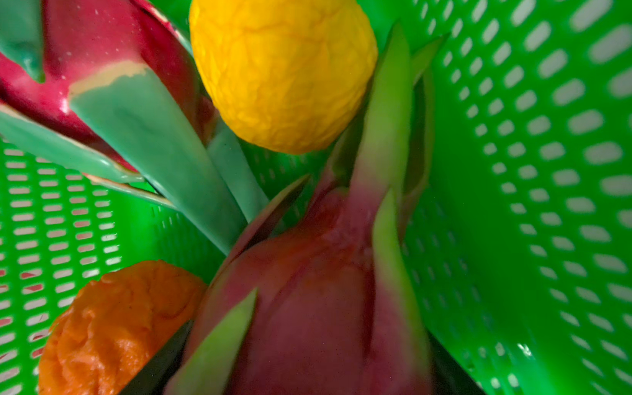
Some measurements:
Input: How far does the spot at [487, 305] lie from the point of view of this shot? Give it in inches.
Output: 4.4 inches
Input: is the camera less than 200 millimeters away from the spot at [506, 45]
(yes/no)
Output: yes
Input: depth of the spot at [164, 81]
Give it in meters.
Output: 0.104 meters
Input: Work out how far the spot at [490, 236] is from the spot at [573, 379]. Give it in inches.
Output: 2.0 inches
